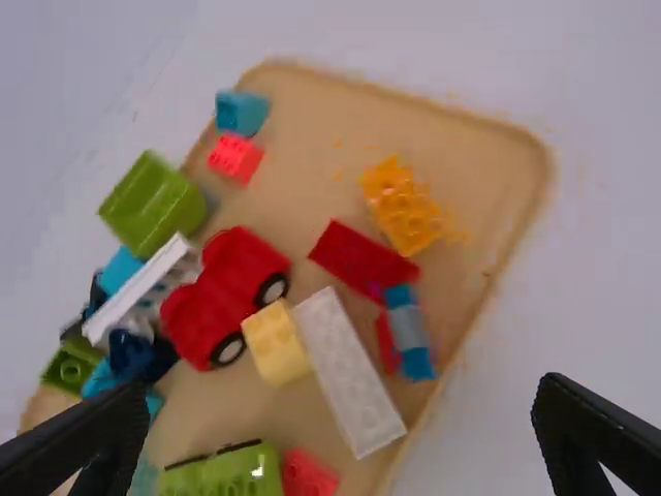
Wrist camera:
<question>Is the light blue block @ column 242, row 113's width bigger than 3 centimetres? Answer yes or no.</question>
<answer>Yes.</answer>
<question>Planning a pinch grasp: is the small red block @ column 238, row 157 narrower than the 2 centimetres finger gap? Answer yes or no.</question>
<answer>No.</answer>
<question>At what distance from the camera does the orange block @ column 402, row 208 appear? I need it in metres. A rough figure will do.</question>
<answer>Looks like 0.25 metres.</answer>
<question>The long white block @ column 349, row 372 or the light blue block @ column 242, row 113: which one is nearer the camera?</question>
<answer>Pretty sure it's the long white block.</answer>
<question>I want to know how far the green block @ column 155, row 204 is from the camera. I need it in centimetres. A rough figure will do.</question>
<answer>About 30 centimetres.</answer>
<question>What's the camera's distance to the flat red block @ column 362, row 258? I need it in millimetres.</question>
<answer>Depth: 248 millimetres.</answer>
